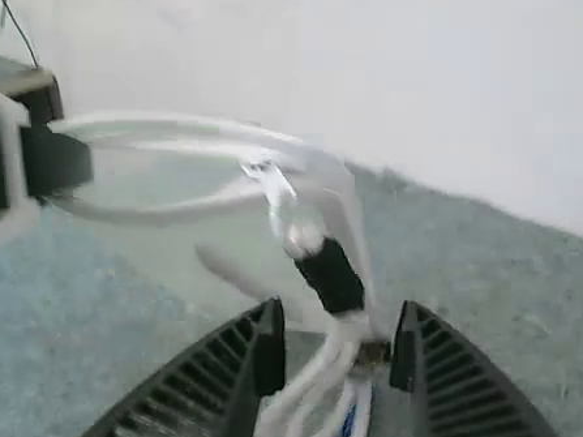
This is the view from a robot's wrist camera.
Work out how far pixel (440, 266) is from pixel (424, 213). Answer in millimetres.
88 millimetres.
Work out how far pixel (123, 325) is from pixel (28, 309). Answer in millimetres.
99 millimetres.
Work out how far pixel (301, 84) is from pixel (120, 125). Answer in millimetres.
539 millimetres.
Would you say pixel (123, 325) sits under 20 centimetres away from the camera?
No.
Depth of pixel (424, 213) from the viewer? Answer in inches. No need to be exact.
23 inches.
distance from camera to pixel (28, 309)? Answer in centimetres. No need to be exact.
51 centimetres.
